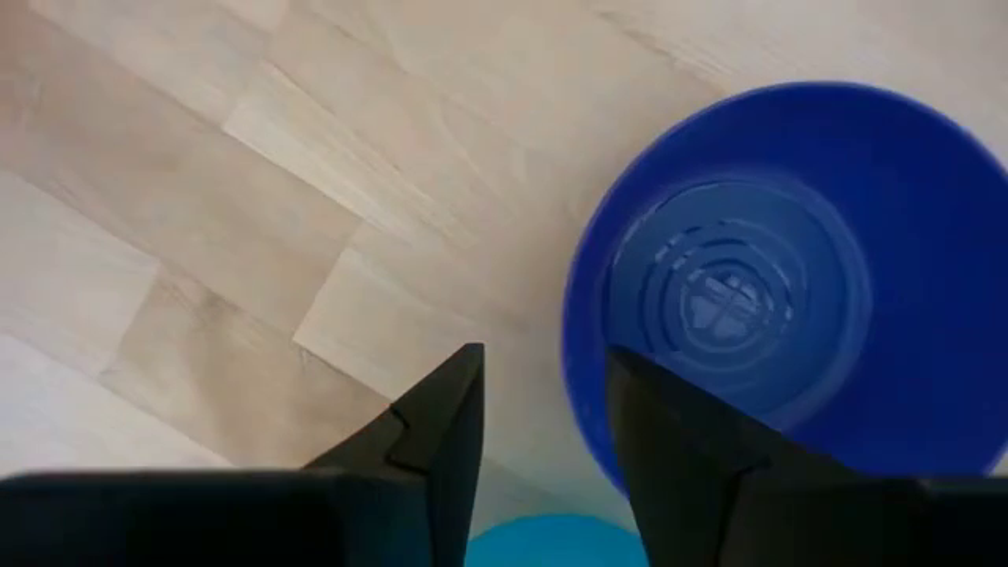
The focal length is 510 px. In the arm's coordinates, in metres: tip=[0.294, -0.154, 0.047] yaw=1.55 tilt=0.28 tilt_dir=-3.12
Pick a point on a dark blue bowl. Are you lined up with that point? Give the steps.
Dark blue bowl: pixel (774, 284)
Spot straight below the gripper: (536, 323)
Offset right in the picture ≈ 0.074 m
Offset up in the picture ≈ 0.014 m
Picture right, in the arm's axes = (cos(yaw), sin(yaw)) = (cos(1.55), sin(1.55)) = (0.021, 1.000)
Picture up, in the arm's axes = (-sin(yaw), cos(yaw)) = (-1.000, 0.021)
Move = offset right * picture right + offset up * picture up = 0.074 * (0.021, 1.000) + 0.014 * (-1.000, 0.021) = (-0.012, 0.074) m
Goal = tip + move = (0.294, -0.154) + (-0.012, 0.074) = (0.282, -0.080) m
Length of the move = sqrt((-0.012)^2 + 0.074^2) = 0.075 m
Lined up (within 0.02 m)? 0.075 >= 0.02, so no
